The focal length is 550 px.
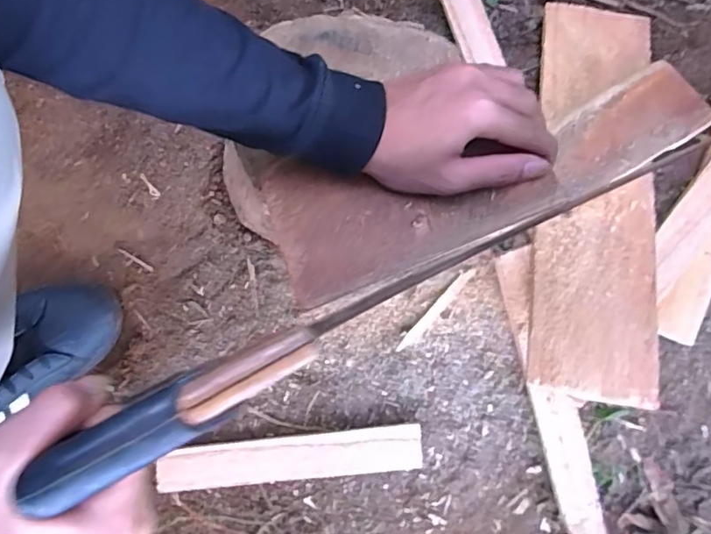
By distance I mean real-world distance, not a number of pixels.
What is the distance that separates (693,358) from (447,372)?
9.13 inches

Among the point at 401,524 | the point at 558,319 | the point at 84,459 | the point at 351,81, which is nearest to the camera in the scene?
the point at 84,459

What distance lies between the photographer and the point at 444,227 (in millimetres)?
373

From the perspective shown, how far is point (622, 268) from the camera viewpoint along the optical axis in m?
0.514

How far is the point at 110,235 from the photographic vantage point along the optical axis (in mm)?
543

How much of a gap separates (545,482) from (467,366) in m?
0.149

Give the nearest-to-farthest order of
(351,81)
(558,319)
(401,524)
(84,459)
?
(84,459), (351,81), (558,319), (401,524)

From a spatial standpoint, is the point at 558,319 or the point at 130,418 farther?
the point at 558,319

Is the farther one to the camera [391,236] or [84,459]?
[391,236]

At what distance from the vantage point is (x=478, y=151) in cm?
35.9

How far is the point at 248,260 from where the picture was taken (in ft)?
1.744

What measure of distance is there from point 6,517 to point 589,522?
0.504 metres

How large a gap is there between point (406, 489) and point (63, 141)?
510 millimetres

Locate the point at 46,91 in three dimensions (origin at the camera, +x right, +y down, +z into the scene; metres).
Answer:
(-0.359, -0.203, 0.593)

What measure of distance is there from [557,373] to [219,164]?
366mm

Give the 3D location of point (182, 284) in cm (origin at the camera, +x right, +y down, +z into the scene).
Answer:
(-17.2, 1.7, 53.0)

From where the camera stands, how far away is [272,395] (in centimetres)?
52.6

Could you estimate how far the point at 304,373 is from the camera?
0.525 metres

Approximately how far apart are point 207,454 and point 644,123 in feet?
1.703

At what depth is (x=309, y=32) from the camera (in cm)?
41.5

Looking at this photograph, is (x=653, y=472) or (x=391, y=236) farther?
(x=653, y=472)

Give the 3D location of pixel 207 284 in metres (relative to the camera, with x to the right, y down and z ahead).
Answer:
(-0.146, 0.016, 0.528)

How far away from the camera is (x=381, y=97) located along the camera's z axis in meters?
0.357
